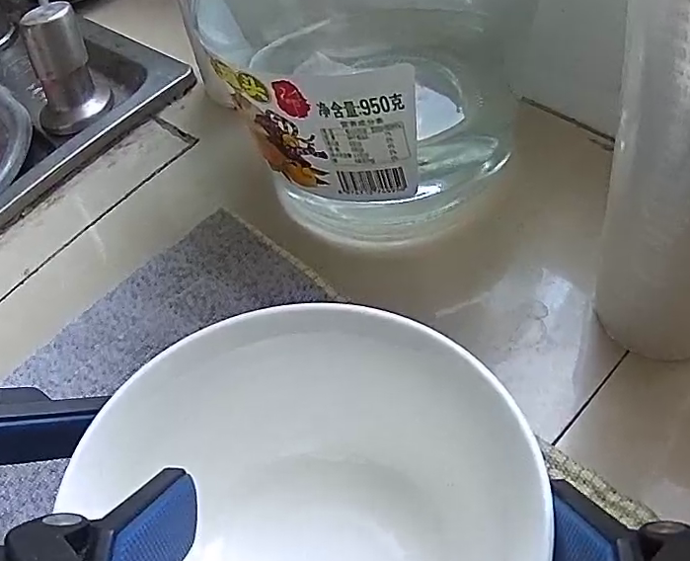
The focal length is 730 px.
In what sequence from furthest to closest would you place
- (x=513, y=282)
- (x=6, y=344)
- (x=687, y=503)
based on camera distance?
(x=6, y=344) → (x=513, y=282) → (x=687, y=503)

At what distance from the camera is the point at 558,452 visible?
198mm

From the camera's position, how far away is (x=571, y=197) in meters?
0.263

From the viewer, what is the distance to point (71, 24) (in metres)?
0.334

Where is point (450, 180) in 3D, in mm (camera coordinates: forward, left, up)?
(245, -35, 34)

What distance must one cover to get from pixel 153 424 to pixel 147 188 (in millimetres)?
173

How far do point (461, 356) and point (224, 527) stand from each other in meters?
0.066

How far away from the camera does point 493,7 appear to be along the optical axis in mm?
203

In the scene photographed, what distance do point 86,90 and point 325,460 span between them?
275 mm

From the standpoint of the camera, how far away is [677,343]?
0.207m

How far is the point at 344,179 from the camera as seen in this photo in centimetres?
23.9

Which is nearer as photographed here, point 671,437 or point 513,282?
point 671,437

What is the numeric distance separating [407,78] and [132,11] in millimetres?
284

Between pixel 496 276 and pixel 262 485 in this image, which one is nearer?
pixel 262 485

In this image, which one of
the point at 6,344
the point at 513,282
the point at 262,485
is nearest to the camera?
the point at 262,485

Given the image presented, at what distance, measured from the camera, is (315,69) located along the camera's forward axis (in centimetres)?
20.2

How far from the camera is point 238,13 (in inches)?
8.20

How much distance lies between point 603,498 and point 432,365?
0.247ft

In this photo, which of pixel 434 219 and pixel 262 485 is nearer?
pixel 262 485

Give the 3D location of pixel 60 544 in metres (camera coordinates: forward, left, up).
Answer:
(0.083, 0.036, -0.033)

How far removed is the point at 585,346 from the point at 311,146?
0.107 metres

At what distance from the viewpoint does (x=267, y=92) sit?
0.703 feet

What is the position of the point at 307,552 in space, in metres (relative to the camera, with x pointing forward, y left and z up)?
(0.153, 0.008, -0.059)
